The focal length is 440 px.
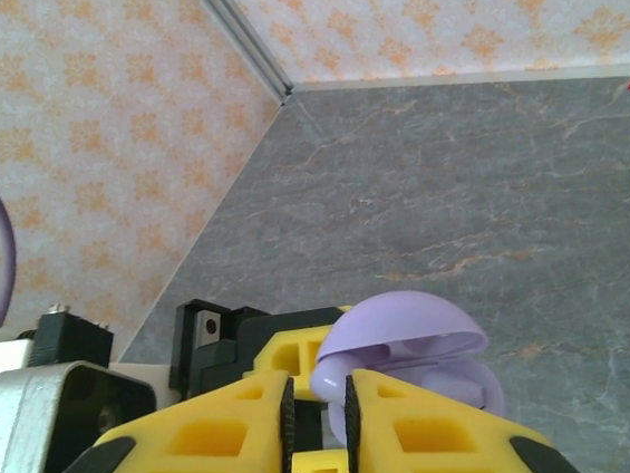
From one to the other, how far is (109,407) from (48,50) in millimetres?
654

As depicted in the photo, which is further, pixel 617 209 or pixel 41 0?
pixel 41 0

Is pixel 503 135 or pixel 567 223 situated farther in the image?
pixel 503 135

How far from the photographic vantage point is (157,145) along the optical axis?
0.745 metres

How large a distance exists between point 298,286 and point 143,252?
1.111ft

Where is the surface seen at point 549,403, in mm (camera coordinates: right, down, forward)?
(195, 139, 362)

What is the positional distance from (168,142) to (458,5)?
0.507m

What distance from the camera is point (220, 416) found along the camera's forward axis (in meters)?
0.071

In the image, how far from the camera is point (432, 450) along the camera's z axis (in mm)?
72

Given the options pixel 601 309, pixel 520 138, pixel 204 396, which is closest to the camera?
pixel 204 396

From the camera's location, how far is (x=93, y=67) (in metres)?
0.649

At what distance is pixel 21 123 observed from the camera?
0.598m

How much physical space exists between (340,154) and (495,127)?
0.228 meters

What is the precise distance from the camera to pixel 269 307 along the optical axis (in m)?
0.580

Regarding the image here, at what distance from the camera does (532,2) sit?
506mm

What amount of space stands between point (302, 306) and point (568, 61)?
462 millimetres

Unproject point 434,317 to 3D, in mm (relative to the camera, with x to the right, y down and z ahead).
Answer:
(32, 21, 116)

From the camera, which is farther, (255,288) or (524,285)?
(255,288)

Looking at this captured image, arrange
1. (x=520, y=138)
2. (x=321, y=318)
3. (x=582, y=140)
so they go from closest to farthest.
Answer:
1. (x=321, y=318)
2. (x=582, y=140)
3. (x=520, y=138)

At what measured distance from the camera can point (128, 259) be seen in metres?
0.747

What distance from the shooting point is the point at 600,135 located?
46.3 centimetres

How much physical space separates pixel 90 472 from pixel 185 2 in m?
0.824

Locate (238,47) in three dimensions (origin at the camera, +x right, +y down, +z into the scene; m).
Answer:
(-0.147, -0.360, 0.820)
